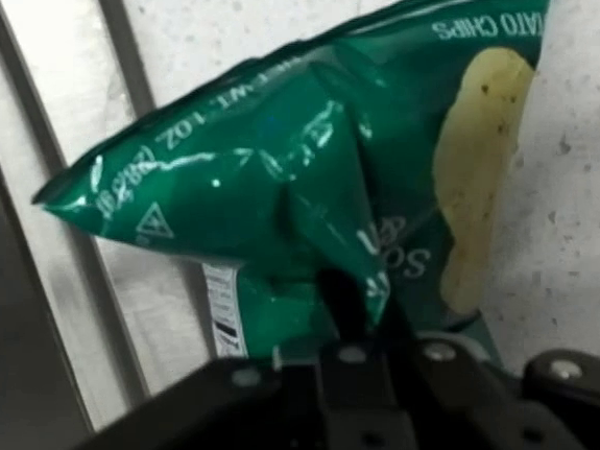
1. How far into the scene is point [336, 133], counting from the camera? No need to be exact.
Maybe 0.14 m.
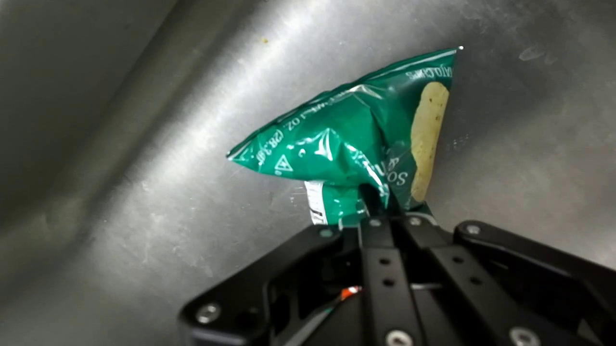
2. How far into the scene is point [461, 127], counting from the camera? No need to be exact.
Maybe 0.22 m.
